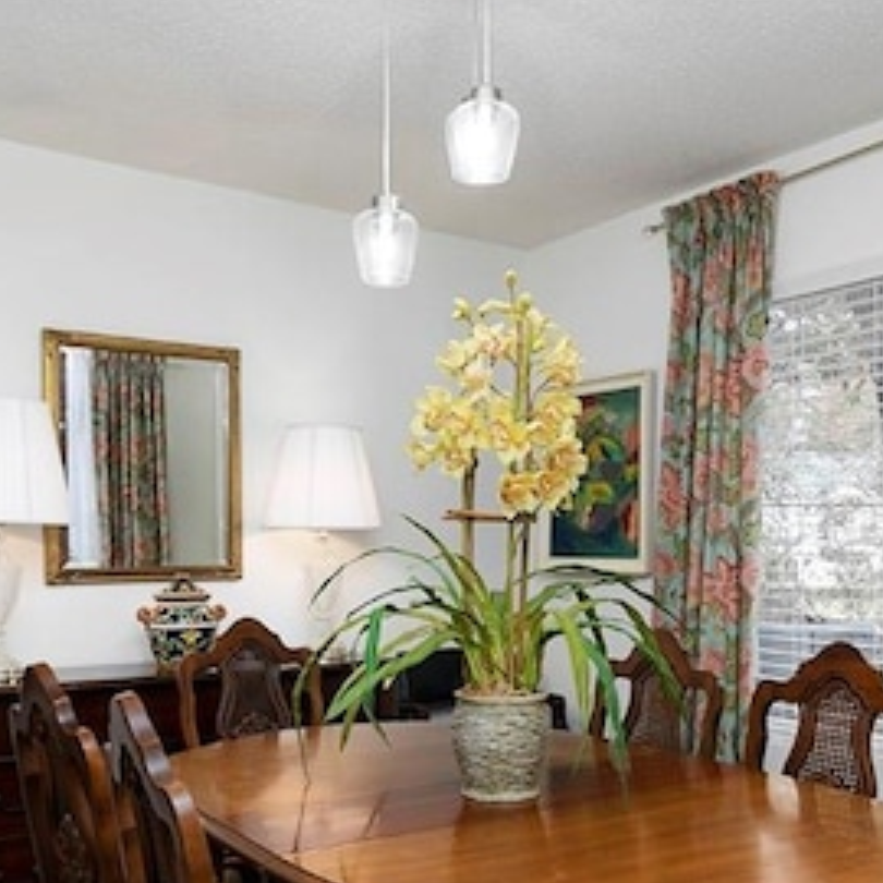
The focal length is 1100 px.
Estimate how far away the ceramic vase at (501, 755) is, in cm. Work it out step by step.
Edges: (501, 693), (501, 805)
Actual span ≈ 20.1 cm
Apparent span = 805 − 693 = 112 px
Depth = focal length × actual span ÷ apparent span = 1100 × 20.1 ÷ 112 = 197.4 cm
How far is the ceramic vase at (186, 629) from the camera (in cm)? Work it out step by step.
Edges: (153, 660), (220, 603)
Actual span ≈ 27.8 cm
Apparent span = √((220 − 153)² + (660 − 603)²) = 88 px
Depth = focal length × actual span ÷ apparent span = 1100 × 27.8 ÷ 88 = 347.5 cm
